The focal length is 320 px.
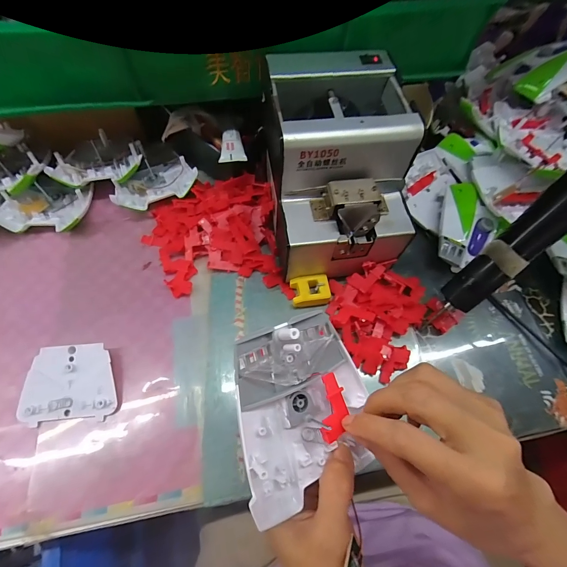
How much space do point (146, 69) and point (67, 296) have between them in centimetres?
24.1

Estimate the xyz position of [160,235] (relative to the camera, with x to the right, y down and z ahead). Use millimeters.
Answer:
(-144, -56, 369)

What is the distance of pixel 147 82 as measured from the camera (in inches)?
11.90

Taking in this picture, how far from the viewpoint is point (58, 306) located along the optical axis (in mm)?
332

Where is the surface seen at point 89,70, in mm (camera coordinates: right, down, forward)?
(-193, -212, 314)

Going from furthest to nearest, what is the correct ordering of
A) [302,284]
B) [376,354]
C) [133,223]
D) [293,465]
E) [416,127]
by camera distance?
[133,223] → [302,284] → [376,354] → [416,127] → [293,465]

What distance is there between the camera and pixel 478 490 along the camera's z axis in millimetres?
141

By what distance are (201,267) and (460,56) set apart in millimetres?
372

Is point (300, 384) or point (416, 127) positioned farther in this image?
point (416, 127)

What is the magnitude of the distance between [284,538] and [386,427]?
0.306ft

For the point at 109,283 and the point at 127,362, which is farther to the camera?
the point at 109,283

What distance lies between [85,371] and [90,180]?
0.701 feet

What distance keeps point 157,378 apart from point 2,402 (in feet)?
0.46

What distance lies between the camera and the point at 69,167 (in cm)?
37.0

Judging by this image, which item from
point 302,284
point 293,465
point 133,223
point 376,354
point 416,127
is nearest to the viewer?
point 293,465

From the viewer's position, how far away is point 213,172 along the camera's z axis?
40.4 centimetres

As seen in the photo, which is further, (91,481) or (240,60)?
(240,60)

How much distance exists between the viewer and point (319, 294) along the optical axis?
0.33 metres

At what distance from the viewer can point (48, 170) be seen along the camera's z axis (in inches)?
13.74

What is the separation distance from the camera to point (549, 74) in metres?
0.37

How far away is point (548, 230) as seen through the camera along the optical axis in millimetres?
267

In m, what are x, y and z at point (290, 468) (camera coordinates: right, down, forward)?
(0.005, 0.117, 0.200)

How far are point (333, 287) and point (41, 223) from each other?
339mm
